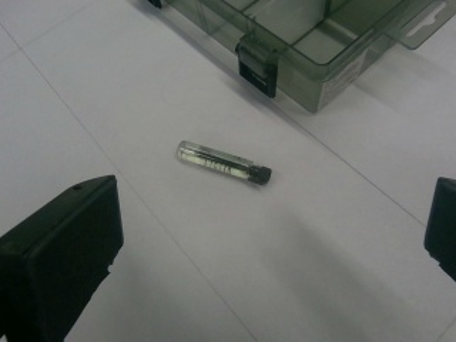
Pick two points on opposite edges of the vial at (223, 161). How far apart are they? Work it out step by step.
Real span ≈ 5.4 cm
Opposite edges: (178, 147), (270, 177)
Span in pixels = √((270 − 178)² + (177 − 147)²) = 97 px
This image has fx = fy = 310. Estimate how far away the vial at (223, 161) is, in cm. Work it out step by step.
Depth = focal length × real span ÷ span in pixels = 310 × 5.4 ÷ 97 = 17.3 cm
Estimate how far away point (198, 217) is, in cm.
16.1
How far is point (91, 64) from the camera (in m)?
0.21
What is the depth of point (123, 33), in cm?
22.3
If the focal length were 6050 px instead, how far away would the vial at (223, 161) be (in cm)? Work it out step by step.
Depth = focal length × real span ÷ span in pixels = 6050 × 5.4 ÷ 97 = 336.8 cm
